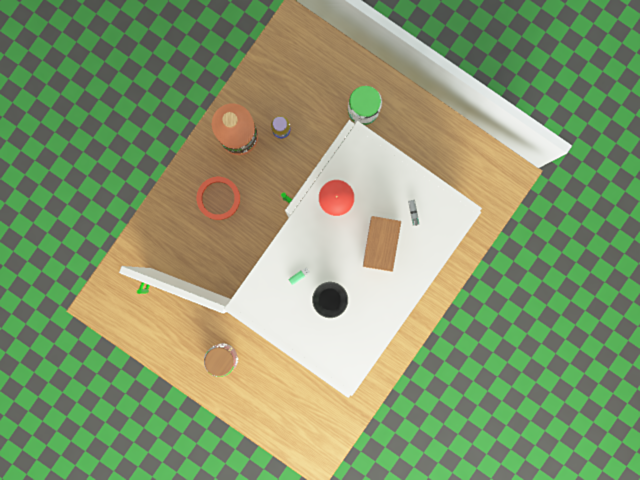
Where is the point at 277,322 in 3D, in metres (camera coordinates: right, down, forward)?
(-0.083, 0.161, 2.509)

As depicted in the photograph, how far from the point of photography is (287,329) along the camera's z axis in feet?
8.23

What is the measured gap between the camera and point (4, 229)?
387.0 centimetres

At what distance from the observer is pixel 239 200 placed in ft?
9.64

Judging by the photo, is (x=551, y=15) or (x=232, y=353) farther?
(x=551, y=15)

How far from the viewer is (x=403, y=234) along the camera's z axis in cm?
251.5

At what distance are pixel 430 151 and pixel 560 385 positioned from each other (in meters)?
1.20

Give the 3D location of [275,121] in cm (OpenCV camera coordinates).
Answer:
(-9.9, -26.3, 284.3)

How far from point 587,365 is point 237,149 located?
5.041 feet

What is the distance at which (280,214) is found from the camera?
2.96 metres

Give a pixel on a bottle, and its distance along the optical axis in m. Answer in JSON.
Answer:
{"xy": [280, 127], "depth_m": 2.843}

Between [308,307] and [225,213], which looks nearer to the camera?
[308,307]

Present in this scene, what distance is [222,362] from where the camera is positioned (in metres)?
2.83

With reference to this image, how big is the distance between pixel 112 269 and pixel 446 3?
1498mm

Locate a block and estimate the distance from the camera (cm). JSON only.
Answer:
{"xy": [382, 244], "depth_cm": 245.2}

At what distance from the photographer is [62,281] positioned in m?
3.87

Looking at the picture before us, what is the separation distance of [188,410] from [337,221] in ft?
4.95

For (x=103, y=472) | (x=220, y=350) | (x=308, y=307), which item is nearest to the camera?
(x=308, y=307)

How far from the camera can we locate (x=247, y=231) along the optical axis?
2.96 meters
